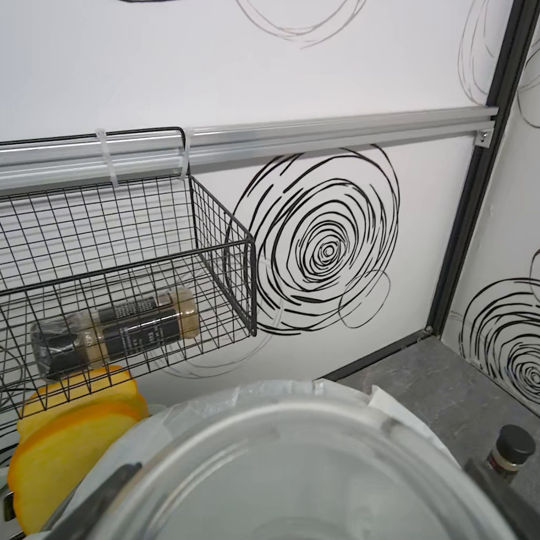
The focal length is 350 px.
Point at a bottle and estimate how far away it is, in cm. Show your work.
Position in the image: (86, 338)
Edge pixels: (109, 305), (121, 358)
Size in the image = √((121 − 109)² + (358 − 305)²) = 54 px
Actual size ≈ 3.7 cm
Distance from the camera = focal length × actual size ÷ size in the image = 350 × 3.7 ÷ 54 = 24.0 cm
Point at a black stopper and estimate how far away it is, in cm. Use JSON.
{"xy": [513, 444], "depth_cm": 44.8}
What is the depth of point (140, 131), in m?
0.325
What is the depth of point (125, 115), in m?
0.339
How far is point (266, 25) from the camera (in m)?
0.371
